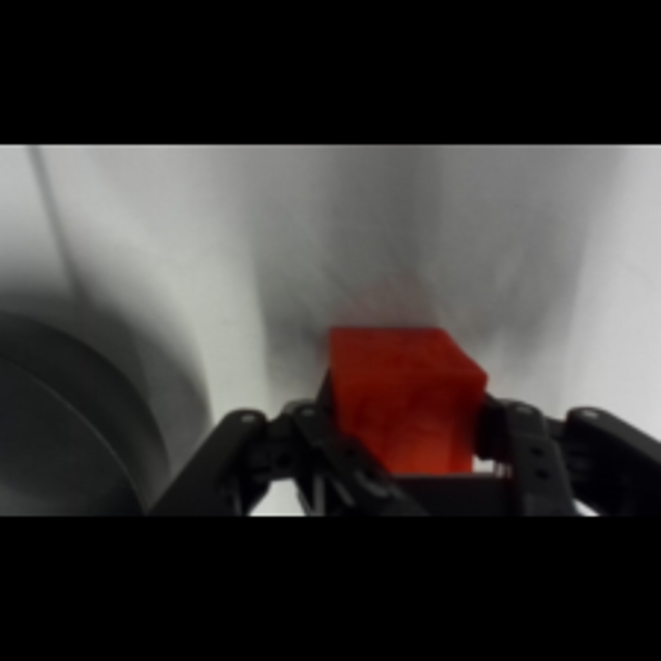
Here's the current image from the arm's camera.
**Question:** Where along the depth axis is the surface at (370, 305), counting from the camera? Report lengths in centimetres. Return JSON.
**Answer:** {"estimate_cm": 16.4}

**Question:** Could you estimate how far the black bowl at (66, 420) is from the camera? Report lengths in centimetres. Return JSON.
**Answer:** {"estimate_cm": 18.2}

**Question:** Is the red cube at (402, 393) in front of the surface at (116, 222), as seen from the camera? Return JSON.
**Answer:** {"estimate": true}

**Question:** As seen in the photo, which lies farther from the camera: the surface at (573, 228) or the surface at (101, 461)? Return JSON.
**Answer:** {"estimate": "surface at (101, 461)"}

